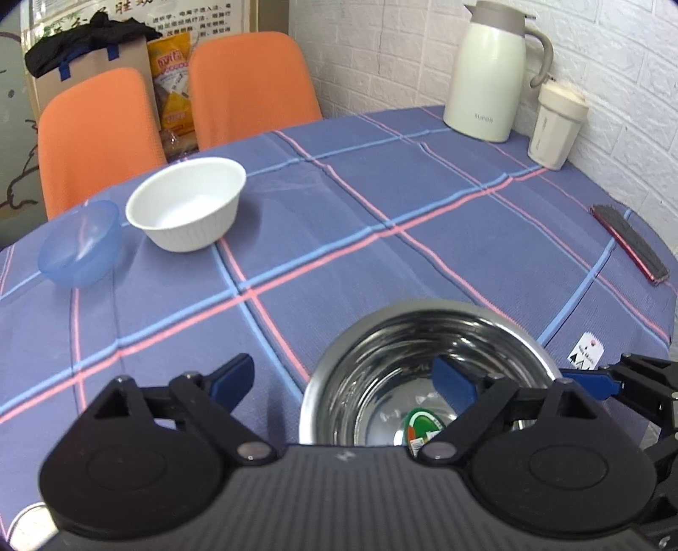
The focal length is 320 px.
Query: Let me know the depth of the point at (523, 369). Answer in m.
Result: about 0.14 metres
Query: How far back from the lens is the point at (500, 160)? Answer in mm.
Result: about 419 millimetres
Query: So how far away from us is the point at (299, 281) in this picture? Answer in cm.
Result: about 24 centimetres
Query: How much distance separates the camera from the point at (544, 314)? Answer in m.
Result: about 0.22 metres
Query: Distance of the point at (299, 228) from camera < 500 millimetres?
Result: yep
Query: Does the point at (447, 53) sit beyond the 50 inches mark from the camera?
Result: nope
